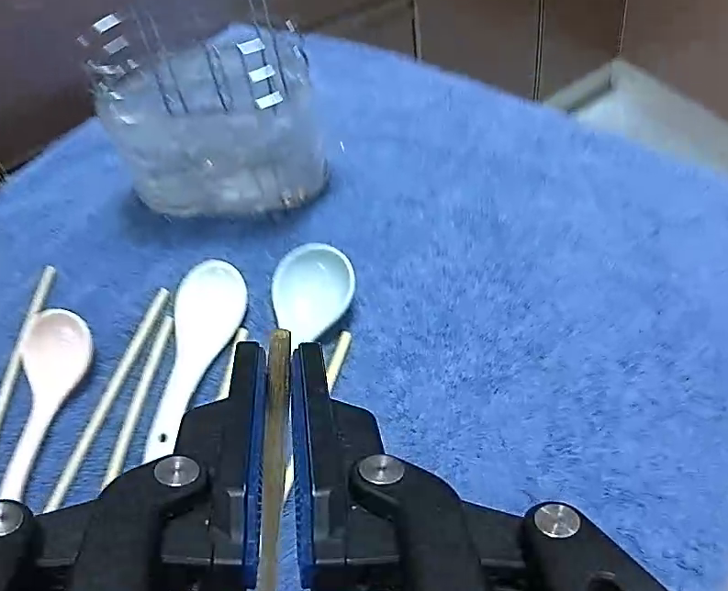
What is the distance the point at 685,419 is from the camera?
26.5cm

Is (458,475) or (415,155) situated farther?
(415,155)

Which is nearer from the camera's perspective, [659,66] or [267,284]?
[267,284]

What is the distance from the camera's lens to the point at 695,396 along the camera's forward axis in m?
0.27

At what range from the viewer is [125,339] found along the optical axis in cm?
32.8

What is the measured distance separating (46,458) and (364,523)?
278 mm

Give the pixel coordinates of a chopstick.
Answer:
[271,523]

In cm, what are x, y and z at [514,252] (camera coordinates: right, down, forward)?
(9.4, -2.4, 34.5)

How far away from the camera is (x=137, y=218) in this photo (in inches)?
15.39

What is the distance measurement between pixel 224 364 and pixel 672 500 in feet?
0.83

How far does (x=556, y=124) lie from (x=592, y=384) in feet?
0.73

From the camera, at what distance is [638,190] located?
366 millimetres

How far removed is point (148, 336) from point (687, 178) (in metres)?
0.39

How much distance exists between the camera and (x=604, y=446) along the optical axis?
10.41 inches

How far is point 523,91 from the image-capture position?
96.6 cm

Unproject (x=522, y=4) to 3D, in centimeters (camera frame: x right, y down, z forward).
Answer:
(27.7, -46.2, 81.7)

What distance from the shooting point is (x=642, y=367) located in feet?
0.94

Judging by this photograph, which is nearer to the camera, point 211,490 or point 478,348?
point 211,490
